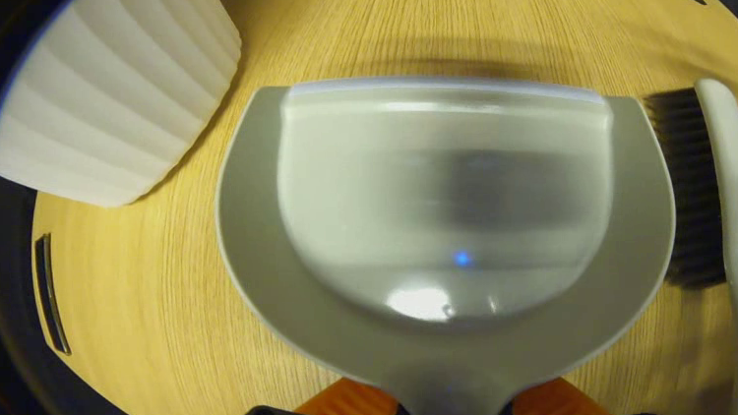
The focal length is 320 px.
Operator: Looking at this photo, what's the depth of the pale grey plastic dustpan @ 448,198 in meters?
Robot: 0.146 meters
Operator: camera to the surface at 596,113 distance pls
Report lengths in meters.
Robot: 0.127 meters
Operator: How far is the surface at 596,113 away from the pale grey plastic dustpan @ 448,198 in meters?
Robot: 0.099 meters
Operator: How far are the surface at 514,222 and the surface at 610,246 from each other in meters?
Robot: 0.052 meters
Operator: What distance is the surface at 262,150 from the camera at in meters?
Robot: 0.157 meters
